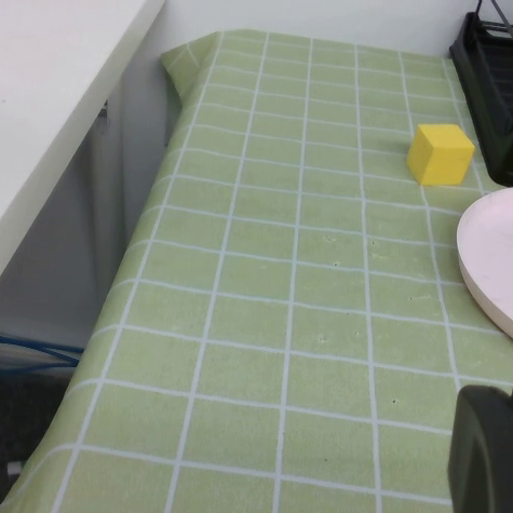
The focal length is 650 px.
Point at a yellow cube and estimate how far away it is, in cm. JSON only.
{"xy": [442, 150], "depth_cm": 52.3}
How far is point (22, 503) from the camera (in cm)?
31.9
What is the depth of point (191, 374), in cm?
36.5
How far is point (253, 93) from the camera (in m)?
0.655
